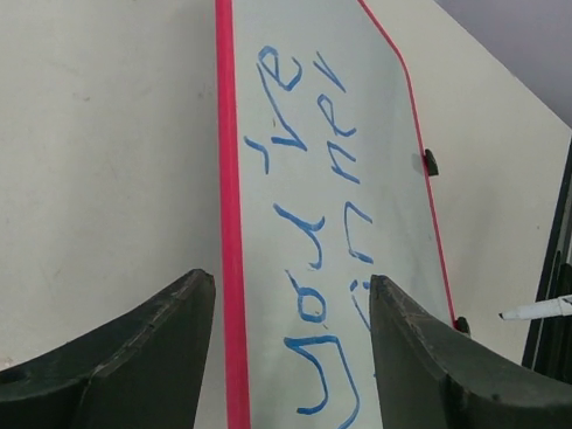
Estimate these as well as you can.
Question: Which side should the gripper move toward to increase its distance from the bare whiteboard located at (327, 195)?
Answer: left

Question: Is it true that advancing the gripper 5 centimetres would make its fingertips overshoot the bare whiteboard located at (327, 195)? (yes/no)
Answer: no

